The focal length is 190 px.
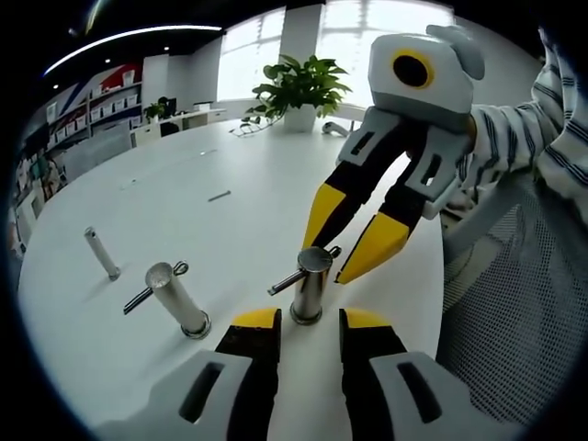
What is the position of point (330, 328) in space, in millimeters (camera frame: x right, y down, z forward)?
(18, 80, 134)

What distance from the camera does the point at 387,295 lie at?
16.3 centimetres

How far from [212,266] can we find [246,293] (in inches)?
1.86

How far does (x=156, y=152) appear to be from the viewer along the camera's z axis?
1.648 ft

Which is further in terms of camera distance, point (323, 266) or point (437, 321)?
point (437, 321)

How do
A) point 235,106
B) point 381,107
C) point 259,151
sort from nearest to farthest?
point 381,107 < point 259,151 < point 235,106

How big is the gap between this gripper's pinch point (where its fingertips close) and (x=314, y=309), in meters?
0.011

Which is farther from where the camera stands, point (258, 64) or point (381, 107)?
point (258, 64)

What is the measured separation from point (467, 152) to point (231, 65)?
435.3 cm

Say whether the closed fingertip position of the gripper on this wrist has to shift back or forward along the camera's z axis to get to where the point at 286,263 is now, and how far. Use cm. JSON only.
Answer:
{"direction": "forward", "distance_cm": 7.0}

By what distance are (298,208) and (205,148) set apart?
435mm

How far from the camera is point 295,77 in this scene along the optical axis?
24.48 inches

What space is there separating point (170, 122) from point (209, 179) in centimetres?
370.5

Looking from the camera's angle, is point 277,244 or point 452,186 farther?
point 277,244

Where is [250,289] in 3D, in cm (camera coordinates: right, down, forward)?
(-4.9, 5.6, 15.6)

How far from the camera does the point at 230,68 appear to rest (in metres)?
2.712

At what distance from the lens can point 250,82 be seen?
269.3cm

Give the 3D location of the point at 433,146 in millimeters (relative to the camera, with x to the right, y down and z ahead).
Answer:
(78, -48, 95)

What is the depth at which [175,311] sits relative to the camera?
0.090m

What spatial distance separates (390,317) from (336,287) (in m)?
0.056

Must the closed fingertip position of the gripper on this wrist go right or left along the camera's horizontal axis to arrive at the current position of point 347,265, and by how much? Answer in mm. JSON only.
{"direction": "right", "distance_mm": 19}

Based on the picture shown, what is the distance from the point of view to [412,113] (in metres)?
0.100

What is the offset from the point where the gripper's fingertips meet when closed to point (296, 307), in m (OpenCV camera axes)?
(-0.011, 0.000, 0.014)

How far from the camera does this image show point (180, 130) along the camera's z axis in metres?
2.982

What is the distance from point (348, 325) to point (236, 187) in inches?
10.96

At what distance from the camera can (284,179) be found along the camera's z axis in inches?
13.48

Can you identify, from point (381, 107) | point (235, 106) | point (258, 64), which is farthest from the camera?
point (235, 106)
